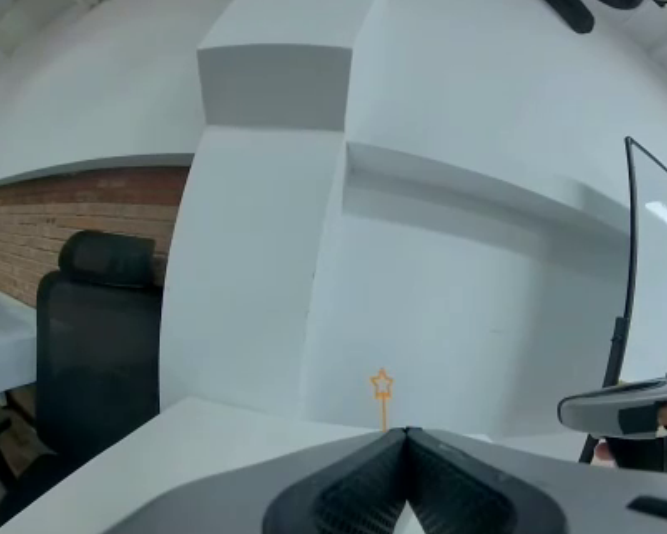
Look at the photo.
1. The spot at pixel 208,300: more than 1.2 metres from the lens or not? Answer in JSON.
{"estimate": false}
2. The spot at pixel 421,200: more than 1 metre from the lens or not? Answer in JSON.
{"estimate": false}
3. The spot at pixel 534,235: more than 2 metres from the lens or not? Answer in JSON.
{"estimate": false}
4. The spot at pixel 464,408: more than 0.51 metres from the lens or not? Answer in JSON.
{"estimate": true}
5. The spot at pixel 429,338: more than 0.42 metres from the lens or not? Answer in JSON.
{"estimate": true}
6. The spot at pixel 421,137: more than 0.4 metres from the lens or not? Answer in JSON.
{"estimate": true}
